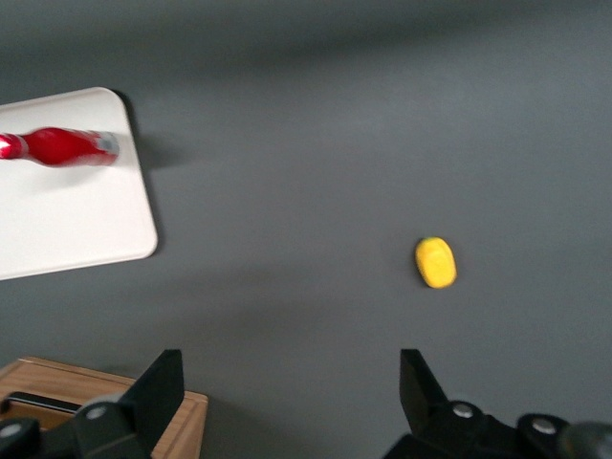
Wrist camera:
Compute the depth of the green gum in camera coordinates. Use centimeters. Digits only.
not in this picture
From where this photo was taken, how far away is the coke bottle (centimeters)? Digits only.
44.4
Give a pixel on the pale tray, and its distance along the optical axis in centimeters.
(76, 215), 58.6 cm
